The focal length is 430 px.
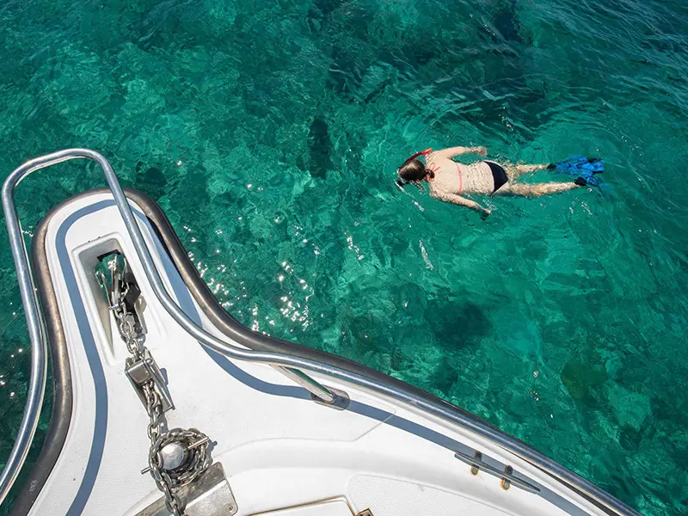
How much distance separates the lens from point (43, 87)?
289 inches

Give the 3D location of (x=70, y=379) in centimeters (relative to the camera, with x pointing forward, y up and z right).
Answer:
(349, -97, -218)

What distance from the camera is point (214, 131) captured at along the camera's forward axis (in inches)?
278

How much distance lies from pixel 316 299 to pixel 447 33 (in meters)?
6.45

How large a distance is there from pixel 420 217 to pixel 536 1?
695 cm

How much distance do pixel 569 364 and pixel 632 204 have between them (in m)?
2.93

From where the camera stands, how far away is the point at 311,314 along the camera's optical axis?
5613 mm

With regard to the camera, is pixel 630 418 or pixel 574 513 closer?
pixel 574 513

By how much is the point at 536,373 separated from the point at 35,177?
7385 mm

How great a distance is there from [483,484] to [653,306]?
13.6 feet

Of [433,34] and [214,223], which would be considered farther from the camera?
[433,34]

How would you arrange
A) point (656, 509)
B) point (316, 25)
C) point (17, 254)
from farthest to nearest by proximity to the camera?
point (316, 25) → point (656, 509) → point (17, 254)

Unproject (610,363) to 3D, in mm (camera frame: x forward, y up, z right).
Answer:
(5302, -1299, 3285)

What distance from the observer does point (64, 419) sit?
331cm

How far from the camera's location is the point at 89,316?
3.78 m

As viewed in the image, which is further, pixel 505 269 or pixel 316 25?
pixel 316 25

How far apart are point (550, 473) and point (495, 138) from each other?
225 inches

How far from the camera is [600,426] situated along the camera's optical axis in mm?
4906

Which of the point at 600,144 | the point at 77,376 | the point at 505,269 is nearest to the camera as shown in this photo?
the point at 77,376

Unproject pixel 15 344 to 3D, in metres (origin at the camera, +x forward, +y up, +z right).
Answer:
(5.24, -1.03, -3.92)

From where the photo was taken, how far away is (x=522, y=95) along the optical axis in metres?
7.86

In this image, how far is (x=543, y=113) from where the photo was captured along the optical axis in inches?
300

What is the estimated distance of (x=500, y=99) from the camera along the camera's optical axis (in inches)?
305
